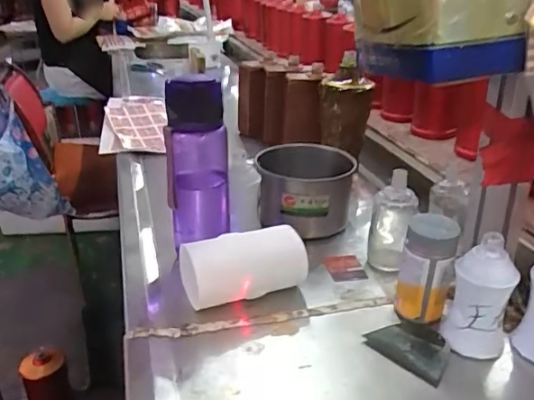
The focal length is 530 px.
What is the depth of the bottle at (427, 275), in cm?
55.6
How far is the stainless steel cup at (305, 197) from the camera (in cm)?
77.4
